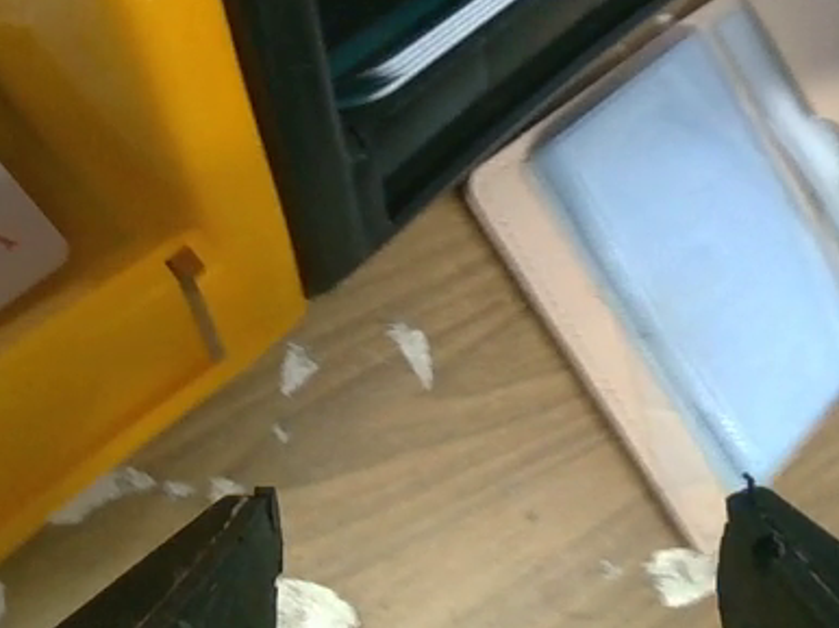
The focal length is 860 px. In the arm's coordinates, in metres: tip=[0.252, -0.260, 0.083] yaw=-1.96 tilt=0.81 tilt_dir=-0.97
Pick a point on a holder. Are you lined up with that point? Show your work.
Holder: pixel (757, 231)
Spot straight below the gripper: (304, 498)
Error right in the image ≈ 0.110 m
Error up in the image ≈ 0.059 m
Image right, in the arm's axes = (cos(yaw), sin(yaw)) = (cos(-1.96), sin(-1.96)) = (-0.379, -0.925)
Image up, in the arm's axes = (-sin(yaw), cos(yaw)) = (0.925, -0.379)
Move = error right × image right + error up × image up = 0.110 × (-0.379, -0.925) + 0.059 × (0.925, -0.379) = (0.013, -0.124) m
Target = tip + move = (0.252, -0.260) + (0.013, -0.124) = (0.265, -0.384) m
Length of the move = √(0.013² + (-0.124)²) = 0.125 m
Lined up (within 0.02 m)? 0.125 ≥ 0.02, so no
